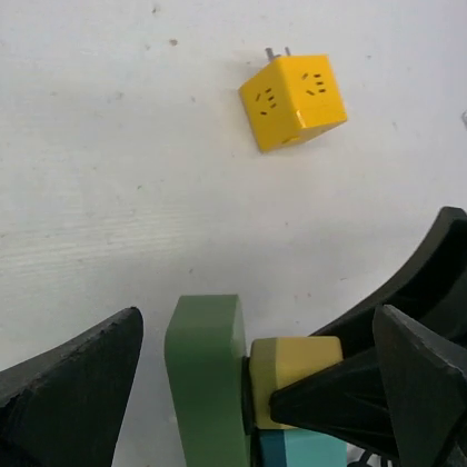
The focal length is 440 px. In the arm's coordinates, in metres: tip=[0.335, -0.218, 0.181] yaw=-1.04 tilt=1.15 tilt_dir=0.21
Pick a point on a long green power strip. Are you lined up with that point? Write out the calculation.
Long green power strip: at (205, 343)
Spot straight below the gripper: (200, 317)
Gap right in the picture ≈ 0.000 m
Gap up in the picture ≈ -0.010 m
Picture right, in the arm's axes = (cos(yaw), sin(yaw)) = (cos(-1.04), sin(-1.04)) = (0.506, -0.862)
Picture up, in the arm's axes = (-sin(yaw), cos(yaw)) = (0.862, 0.506)
Move = gap right × picture right + gap up × picture up = 0.000 × (0.506, -0.862) + (-0.010) × (0.862, 0.506) = (-0.009, -0.005) m
Goal = tip + move = (0.335, -0.218) + (-0.009, -0.005) = (0.326, -0.223) m
Distance to move = √((-0.009)² + (-0.005)²) = 0.010 m
Lined up (within 0.02 m)? 0.010 < 0.02, so yes
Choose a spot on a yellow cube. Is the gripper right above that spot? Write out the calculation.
Yellow cube: at (291, 99)
Spot straight below the gripper: (200, 317)
Gap right in the picture ≈ 0.101 m
Gap up in the picture ≈ 0.169 m
Picture right, in the arm's axes = (cos(yaw), sin(yaw)) = (cos(-1.04), sin(-1.04)) = (0.506, -0.862)
Picture up, in the arm's axes = (-sin(yaw), cos(yaw)) = (0.862, 0.506)
Move = gap right × picture right + gap up × picture up = 0.101 × (0.506, -0.862) + 0.169 × (0.862, 0.506) = (0.197, -0.002) m
Goal = tip + move = (0.335, -0.218) + (0.197, -0.002) = (0.532, -0.220) m
Distance to move = √(0.197² + (-0.002)²) = 0.197 m
Lined up (within 0.02 m)? 0.197 ≥ 0.02, so no
